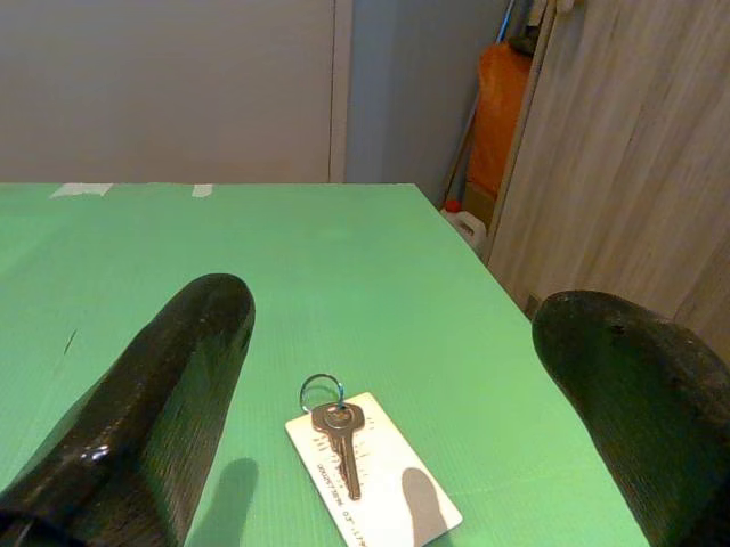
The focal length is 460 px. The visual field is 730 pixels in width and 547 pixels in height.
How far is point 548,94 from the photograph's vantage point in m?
0.73

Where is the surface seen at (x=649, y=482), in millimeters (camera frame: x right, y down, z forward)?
(45, 33, 73)

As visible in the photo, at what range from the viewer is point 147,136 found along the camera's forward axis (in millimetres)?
841

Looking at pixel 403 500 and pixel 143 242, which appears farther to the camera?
pixel 143 242

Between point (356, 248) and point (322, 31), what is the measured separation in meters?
0.64

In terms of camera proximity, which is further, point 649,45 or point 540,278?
point 540,278

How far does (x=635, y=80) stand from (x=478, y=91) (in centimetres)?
39.4

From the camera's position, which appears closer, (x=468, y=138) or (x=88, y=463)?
(x=88, y=463)

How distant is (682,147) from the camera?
1.886ft

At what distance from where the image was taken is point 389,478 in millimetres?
208

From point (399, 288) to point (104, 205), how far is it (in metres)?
0.30

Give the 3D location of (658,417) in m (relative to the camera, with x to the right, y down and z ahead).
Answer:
(0.045, 0.022, 0.069)

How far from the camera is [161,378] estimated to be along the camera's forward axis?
0.210 ft

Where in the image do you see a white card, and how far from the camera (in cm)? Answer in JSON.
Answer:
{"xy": [371, 472], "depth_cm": 20.9}

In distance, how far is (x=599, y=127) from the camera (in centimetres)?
66.7

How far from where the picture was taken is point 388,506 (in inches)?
7.77

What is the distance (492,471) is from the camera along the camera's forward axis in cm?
21.9
